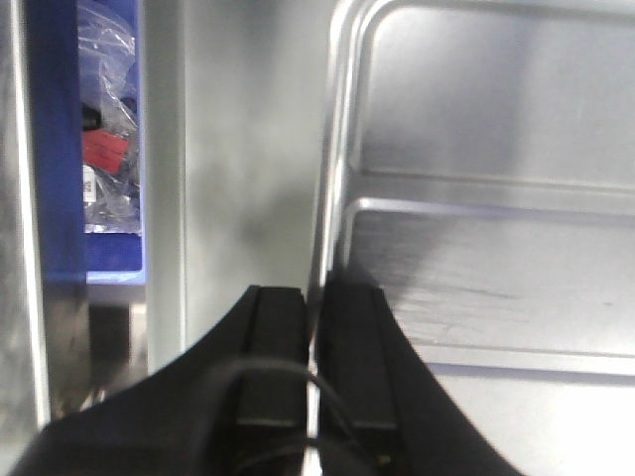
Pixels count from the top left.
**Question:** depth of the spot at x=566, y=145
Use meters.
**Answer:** About 0.117 m.

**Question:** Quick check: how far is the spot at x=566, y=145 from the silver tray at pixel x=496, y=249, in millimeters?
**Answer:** About 30 mm.

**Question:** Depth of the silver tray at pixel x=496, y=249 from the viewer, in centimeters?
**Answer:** About 12.5 cm.

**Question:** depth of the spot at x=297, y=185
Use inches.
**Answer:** About 5.4 in.

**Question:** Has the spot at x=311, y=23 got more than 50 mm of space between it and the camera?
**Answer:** Yes.

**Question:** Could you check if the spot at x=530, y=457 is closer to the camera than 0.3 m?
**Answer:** Yes.

